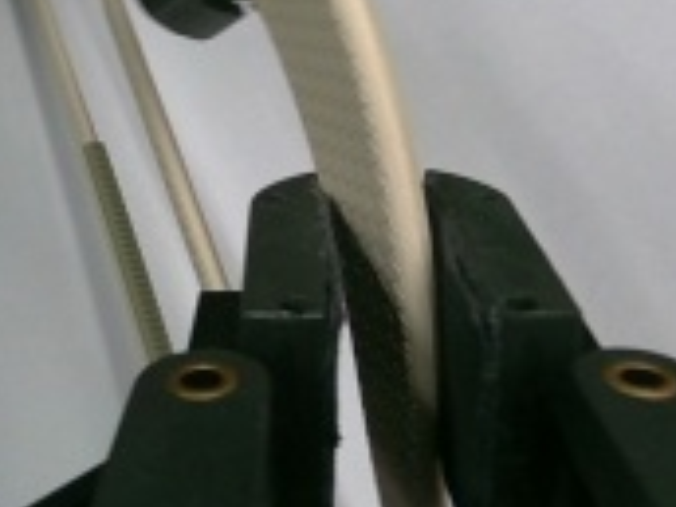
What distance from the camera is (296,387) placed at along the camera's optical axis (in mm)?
77

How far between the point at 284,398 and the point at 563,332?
0.03 metres

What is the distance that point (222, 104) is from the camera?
0.924ft

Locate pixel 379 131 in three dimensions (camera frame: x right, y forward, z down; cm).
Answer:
(0.4, 8.8, -1.3)

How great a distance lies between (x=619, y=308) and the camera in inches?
9.64

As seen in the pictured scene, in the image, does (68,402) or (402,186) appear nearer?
(402,186)

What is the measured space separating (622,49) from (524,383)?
0.25 m

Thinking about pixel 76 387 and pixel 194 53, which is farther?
pixel 194 53

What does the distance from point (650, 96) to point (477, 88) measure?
5.8cm

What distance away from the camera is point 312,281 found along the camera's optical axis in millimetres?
82

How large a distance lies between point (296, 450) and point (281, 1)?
0.168 ft

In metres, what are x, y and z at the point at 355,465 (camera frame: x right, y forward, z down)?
(0.004, 0.220, 0.053)

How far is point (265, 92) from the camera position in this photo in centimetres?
28.5

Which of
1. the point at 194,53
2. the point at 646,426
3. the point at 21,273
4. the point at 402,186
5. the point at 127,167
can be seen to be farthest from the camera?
the point at 194,53

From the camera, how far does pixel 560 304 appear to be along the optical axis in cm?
7.7

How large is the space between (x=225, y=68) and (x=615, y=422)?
244mm

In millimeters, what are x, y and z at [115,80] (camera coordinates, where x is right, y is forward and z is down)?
(-76, 286, -59)

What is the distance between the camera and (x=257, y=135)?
0.28m

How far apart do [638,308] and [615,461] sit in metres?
0.19

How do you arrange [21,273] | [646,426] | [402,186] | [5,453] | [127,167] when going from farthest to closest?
[127,167], [21,273], [5,453], [402,186], [646,426]

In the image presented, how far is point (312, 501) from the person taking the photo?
80 millimetres

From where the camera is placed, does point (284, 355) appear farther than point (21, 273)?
No

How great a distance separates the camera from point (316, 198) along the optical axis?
99mm
